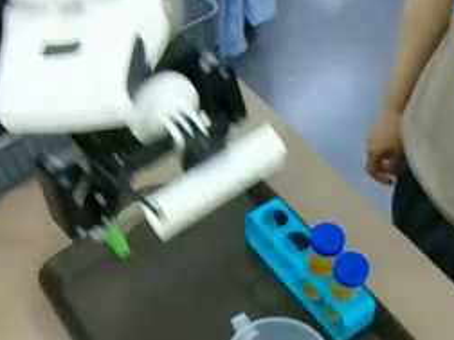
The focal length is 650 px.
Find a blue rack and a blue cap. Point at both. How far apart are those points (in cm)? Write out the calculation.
Blue rack: pixel (276, 231), depth ≈ 69.5 cm
Blue cap: pixel (328, 240), depth ≈ 62.1 cm
Offset across the image ≈ 5.1 cm
Depth offset = 69.5 − 62.1 = 7.4 cm
Straight-line distance = √(offset across the image² + depth offset²) = √(5.1² + 7.4²) = 9.0 cm
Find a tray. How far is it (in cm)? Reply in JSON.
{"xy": [148, 317], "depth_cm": 71.0}
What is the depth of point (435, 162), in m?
0.770
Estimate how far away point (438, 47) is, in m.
0.752
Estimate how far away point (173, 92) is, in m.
0.312
